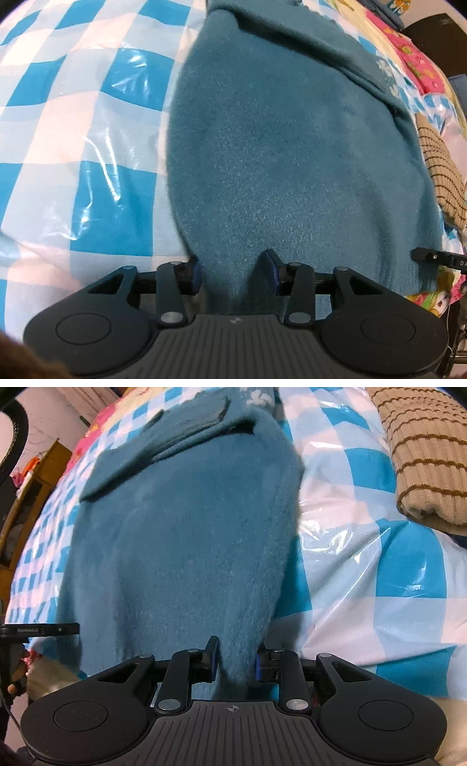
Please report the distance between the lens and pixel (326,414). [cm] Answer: 18.8 cm
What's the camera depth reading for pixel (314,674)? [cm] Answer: 8.0 cm
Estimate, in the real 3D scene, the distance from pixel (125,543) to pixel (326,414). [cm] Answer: 30.4 cm
